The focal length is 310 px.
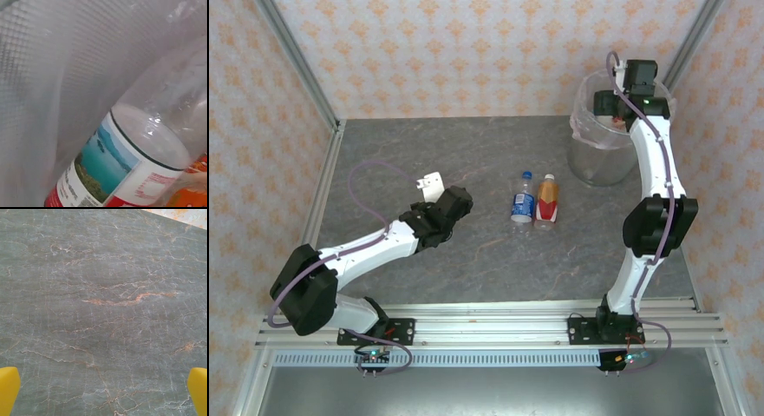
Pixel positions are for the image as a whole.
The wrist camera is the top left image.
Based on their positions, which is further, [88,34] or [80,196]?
[80,196]

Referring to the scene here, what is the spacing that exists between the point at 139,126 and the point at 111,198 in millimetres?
52

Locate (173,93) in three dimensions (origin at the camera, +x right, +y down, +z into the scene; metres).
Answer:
(0.045, -0.007, 0.194)

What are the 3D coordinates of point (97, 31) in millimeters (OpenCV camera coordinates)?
(-3, -43, 190)

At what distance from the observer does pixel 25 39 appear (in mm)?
154

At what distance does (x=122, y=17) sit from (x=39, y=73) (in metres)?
0.061

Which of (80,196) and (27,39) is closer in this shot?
(27,39)

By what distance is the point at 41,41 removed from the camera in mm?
164

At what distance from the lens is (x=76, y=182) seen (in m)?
0.218

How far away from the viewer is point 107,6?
18.2cm

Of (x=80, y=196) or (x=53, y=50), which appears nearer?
(x=53, y=50)

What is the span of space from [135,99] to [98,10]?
0.061m

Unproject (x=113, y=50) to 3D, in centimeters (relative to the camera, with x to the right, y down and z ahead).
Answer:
(0.7, -3.5, 20.7)

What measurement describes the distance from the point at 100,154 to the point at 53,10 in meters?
0.093

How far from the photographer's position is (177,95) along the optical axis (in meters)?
0.193

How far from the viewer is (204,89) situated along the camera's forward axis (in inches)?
7.55

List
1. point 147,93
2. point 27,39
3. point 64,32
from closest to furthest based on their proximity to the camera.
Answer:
point 27,39
point 64,32
point 147,93

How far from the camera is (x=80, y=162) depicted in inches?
8.64

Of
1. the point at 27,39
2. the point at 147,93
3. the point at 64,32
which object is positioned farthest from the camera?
the point at 147,93

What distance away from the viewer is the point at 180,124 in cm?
19.1

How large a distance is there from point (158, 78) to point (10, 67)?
3.67 inches

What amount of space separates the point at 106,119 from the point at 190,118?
0.181ft

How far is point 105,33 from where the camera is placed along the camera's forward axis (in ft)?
0.638
